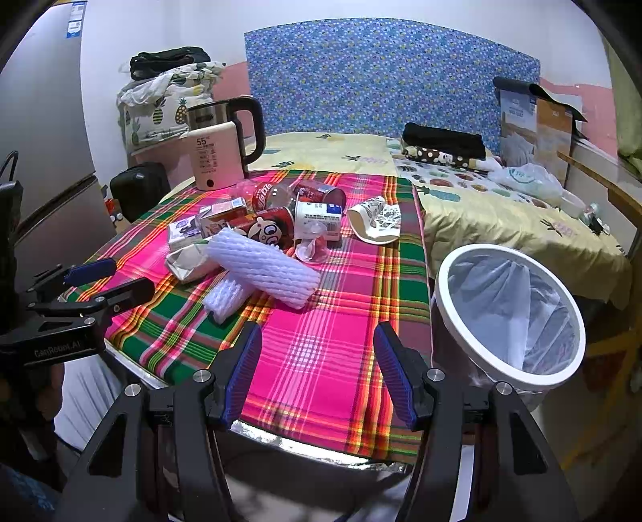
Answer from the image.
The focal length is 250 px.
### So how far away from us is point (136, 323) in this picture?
22.5cm.

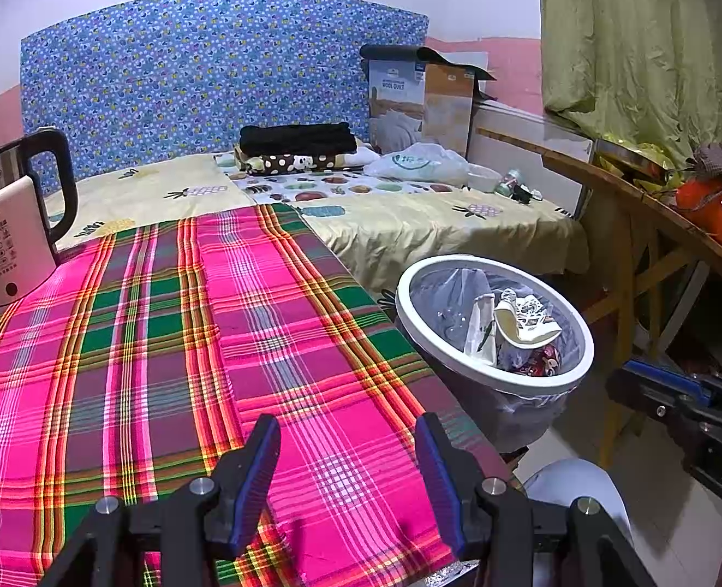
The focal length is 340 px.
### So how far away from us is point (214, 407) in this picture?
20.9cm.

